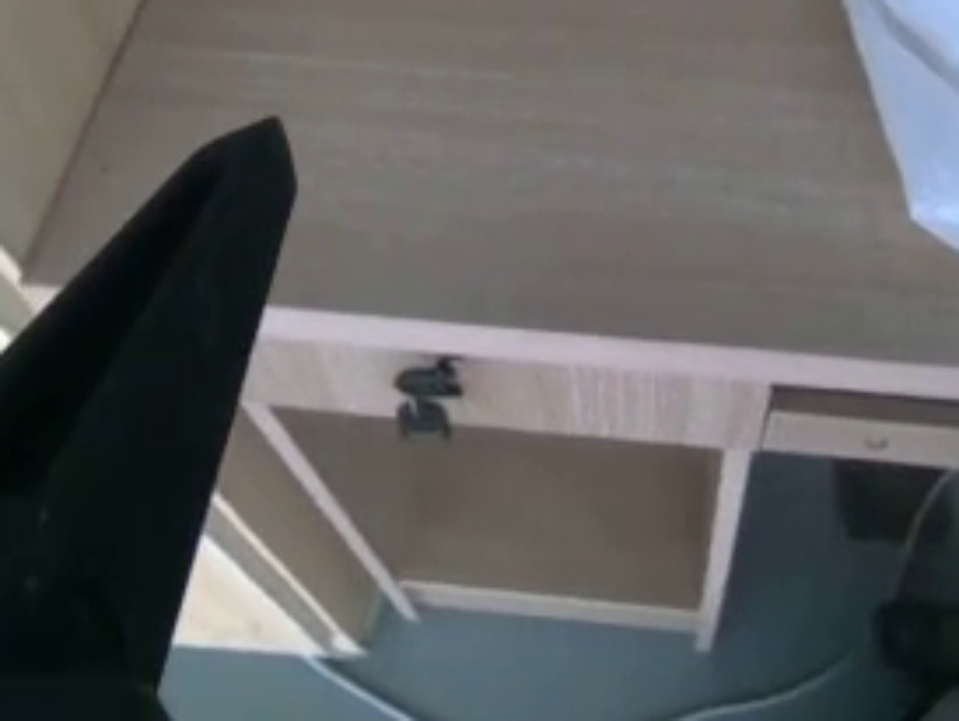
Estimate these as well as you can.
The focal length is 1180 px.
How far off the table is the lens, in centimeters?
42.3
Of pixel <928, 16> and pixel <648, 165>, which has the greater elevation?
pixel <928, 16>
